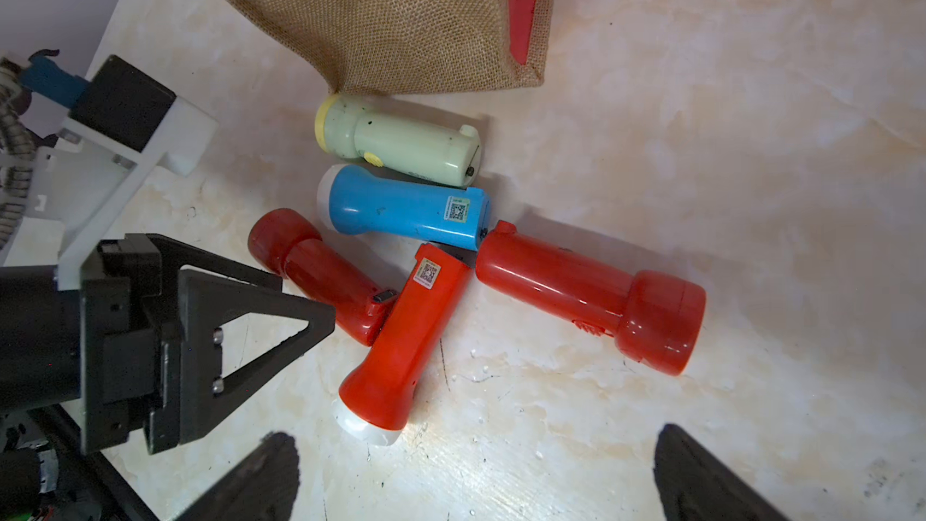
With only leftward moves allowed in the camera's view, which of the bright red plastic flashlight @ (643, 308) or the pale green plastic flashlight @ (436, 153) should be moved to close the gap between them? the bright red plastic flashlight
Suppose something hits the bright red plastic flashlight @ (643, 308) on the side opposite the pale green plastic flashlight @ (436, 153). Does the bright red plastic flashlight @ (643, 308) move left or right in the image? left
